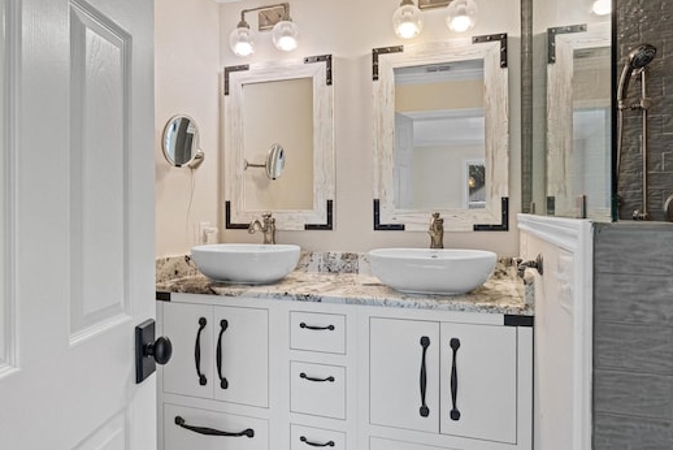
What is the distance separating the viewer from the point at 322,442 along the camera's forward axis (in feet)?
5.55

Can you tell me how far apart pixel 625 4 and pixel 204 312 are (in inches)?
85.2

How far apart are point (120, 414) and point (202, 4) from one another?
2.17 m

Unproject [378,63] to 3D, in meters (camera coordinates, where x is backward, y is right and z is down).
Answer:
(-2.14, 0.21, -0.82)

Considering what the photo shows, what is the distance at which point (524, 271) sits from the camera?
1.51 m

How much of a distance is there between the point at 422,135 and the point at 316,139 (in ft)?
1.84

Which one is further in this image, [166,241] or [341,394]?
[166,241]

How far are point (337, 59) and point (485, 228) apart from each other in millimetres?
1143

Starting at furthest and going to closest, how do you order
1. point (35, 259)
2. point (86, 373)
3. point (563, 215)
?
point (563, 215)
point (86, 373)
point (35, 259)

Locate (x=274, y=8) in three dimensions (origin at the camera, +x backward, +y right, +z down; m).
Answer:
(-2.32, -0.33, -1.17)

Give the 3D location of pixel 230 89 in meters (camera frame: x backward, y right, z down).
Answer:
(-2.43, -0.59, -0.76)

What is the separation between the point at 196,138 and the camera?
219 centimetres

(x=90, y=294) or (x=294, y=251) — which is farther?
(x=294, y=251)

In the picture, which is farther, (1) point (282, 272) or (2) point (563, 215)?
(1) point (282, 272)

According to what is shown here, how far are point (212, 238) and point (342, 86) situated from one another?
42.5 inches

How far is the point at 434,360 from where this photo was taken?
1554 mm

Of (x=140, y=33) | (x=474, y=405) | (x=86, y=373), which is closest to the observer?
(x=86, y=373)

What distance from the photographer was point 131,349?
0.80 meters

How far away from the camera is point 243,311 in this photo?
1.78 m

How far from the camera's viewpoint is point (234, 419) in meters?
1.81

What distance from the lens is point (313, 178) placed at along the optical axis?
7.53 ft

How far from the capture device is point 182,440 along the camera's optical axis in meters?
1.91

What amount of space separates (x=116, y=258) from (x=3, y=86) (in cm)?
32
